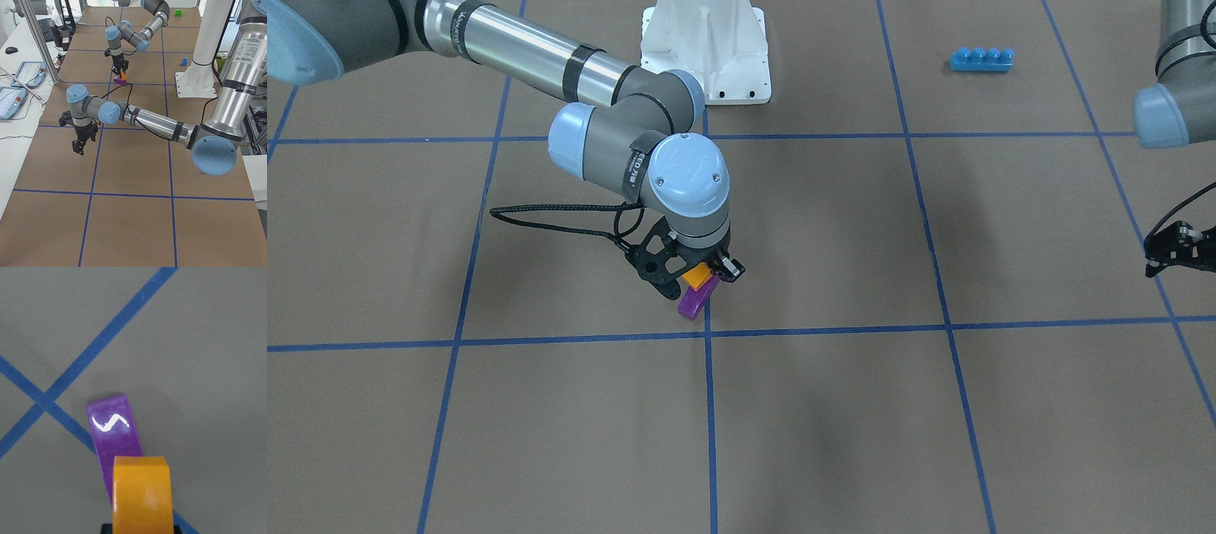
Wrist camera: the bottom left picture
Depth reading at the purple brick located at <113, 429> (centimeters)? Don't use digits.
Eighteen centimetres.
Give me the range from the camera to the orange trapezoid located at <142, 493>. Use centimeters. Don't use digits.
Fourteen centimetres.
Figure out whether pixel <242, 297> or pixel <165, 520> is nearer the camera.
Pixel <165, 520>.
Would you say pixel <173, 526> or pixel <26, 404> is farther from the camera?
Pixel <26, 404>.
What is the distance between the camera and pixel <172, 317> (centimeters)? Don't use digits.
Twenty centimetres.
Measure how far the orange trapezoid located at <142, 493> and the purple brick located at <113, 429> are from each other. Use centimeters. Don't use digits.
Five centimetres.
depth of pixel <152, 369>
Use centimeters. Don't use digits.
Twenty centimetres.
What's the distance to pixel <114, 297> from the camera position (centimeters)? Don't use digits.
Nineteen centimetres.
